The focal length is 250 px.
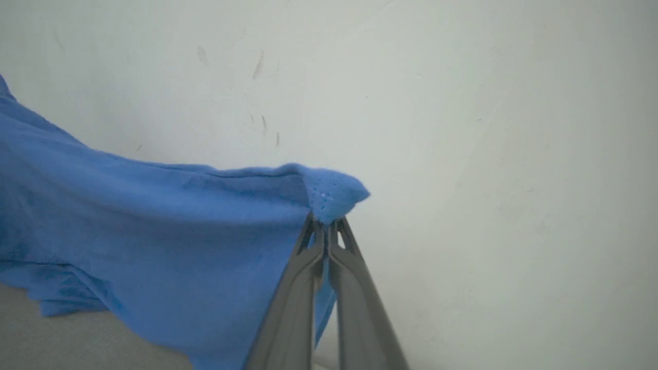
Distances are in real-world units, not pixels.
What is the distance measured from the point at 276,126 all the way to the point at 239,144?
0.050m

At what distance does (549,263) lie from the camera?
270 millimetres

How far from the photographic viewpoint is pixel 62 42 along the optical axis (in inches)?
10.66

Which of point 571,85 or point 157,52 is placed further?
point 157,52

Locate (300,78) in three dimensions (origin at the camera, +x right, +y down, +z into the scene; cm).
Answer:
(-2.6, -10.1, 24.3)

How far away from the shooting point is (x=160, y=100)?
278mm

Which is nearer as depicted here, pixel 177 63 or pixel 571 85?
pixel 571 85

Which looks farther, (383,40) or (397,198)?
(397,198)

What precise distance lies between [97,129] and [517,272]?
53.2 cm

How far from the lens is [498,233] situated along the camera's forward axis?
0.267 metres

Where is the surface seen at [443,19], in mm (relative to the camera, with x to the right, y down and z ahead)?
(96, -136, 205)

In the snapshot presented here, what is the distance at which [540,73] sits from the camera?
8.11 inches

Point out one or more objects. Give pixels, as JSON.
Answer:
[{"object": "garment", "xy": [154, 232]}]

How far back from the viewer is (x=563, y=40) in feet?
0.638

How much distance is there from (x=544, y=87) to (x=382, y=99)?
0.137m

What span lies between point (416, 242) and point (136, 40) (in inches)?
14.66

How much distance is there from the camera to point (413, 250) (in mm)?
294

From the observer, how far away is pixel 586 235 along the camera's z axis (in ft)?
0.821
